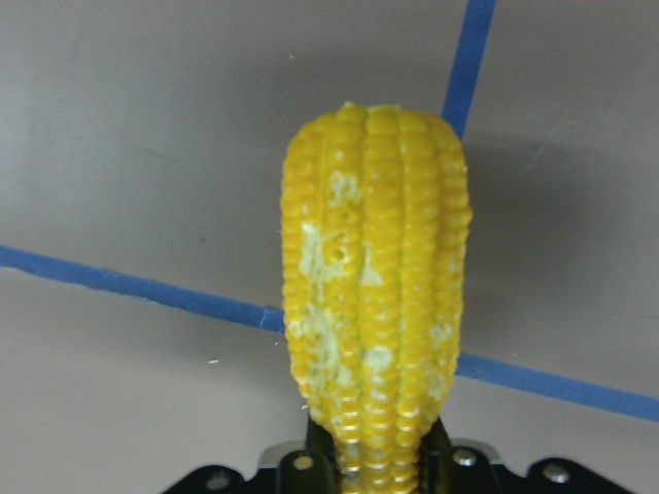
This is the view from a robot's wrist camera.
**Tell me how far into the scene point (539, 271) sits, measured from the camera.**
The depth is 19.6 cm.

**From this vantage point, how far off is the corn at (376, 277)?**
Around 10.6 cm.

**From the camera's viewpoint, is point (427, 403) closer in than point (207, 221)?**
yes

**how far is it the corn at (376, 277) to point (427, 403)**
The distance is about 3.7 cm.

